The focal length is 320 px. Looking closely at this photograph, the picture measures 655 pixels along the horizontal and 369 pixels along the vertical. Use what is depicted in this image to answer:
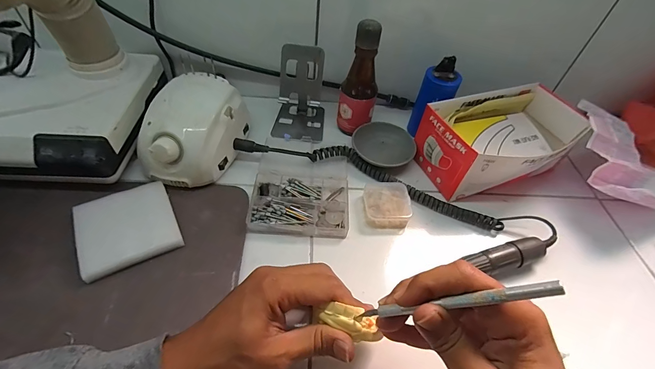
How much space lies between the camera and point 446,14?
578 mm

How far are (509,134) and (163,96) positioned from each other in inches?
18.39

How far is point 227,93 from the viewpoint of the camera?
1.360 ft

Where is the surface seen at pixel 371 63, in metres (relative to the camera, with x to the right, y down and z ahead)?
(0.058, -0.160, 0.422)

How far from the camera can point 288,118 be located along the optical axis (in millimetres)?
513

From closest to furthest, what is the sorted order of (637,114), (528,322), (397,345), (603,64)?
(528,322) < (397,345) < (637,114) < (603,64)

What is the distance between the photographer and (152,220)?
13.72 inches

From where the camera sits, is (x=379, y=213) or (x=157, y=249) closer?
(x=157, y=249)

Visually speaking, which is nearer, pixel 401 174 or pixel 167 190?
pixel 167 190

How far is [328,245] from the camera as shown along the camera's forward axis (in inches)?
14.51

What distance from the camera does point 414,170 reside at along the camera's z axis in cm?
45.2

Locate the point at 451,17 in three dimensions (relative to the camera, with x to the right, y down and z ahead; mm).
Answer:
(224, -302, 580)

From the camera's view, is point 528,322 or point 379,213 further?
point 379,213

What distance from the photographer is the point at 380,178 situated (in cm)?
43.0

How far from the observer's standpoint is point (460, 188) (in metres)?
0.40

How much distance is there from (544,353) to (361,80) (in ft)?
1.16

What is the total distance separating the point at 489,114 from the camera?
1.554 ft

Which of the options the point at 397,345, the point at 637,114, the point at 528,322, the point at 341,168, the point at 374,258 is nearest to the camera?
the point at 528,322

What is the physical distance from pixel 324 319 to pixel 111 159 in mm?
304

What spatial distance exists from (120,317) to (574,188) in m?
0.59

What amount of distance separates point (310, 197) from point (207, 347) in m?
0.20

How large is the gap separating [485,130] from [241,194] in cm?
34.8

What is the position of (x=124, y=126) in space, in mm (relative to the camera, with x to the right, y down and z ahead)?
(-246, -70, 387)
